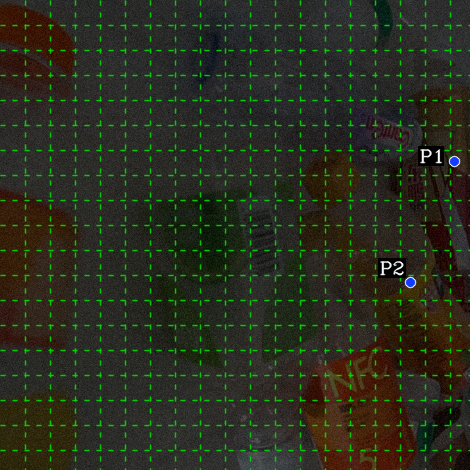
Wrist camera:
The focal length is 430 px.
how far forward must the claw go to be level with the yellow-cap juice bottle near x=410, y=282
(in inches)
6.3 inches

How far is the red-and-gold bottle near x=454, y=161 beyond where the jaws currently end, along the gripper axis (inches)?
9.5 inches

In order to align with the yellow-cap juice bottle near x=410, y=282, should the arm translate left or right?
Right

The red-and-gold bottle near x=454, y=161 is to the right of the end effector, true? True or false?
True

